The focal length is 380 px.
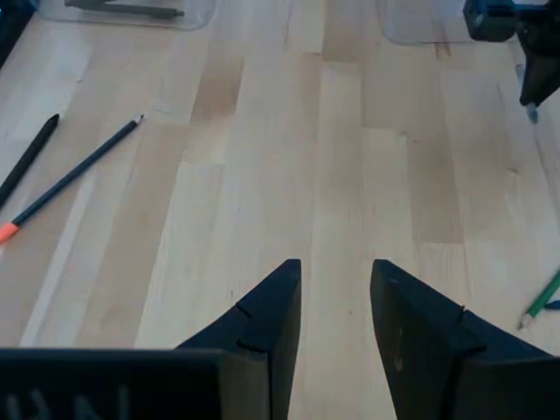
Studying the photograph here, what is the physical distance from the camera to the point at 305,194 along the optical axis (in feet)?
1.231

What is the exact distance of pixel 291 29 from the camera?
1.604 ft

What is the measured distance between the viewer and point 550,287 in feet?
1.041

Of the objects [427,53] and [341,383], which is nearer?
[341,383]

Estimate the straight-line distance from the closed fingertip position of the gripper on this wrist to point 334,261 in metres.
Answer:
0.236

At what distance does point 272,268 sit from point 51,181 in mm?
244

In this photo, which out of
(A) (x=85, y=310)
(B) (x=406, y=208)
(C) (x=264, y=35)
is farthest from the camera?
(C) (x=264, y=35)

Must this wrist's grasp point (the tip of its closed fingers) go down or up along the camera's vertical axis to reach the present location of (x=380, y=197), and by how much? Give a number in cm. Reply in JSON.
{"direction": "up", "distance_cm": 3.2}

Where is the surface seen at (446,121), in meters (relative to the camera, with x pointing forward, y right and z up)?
(0.410, 0.185, 0.098)

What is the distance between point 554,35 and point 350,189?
0.705ft

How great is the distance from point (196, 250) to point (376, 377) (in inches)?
7.49

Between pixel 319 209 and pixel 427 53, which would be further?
pixel 427 53

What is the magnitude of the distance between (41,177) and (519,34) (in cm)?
47.4

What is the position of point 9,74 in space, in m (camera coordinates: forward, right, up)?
(0.468, -0.321, 0.162)

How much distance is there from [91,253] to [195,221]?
9.7cm

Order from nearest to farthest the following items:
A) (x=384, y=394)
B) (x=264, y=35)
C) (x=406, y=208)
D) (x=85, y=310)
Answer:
(x=384, y=394)
(x=85, y=310)
(x=406, y=208)
(x=264, y=35)

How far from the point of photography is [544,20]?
0.991 ft

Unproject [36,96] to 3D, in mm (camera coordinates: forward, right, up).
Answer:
(450, -279, 131)

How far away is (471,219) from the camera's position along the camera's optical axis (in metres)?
0.354

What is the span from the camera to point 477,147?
392 mm

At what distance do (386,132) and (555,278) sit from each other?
0.214 meters

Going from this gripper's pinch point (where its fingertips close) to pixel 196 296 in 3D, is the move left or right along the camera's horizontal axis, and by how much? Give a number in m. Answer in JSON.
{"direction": "left", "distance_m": 0.089}

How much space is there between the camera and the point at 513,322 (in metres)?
0.308

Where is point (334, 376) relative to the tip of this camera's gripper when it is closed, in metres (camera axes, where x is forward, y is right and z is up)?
(0.188, 0.027, -0.112)

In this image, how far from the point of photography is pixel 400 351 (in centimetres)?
7.9

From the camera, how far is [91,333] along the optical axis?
32.3cm
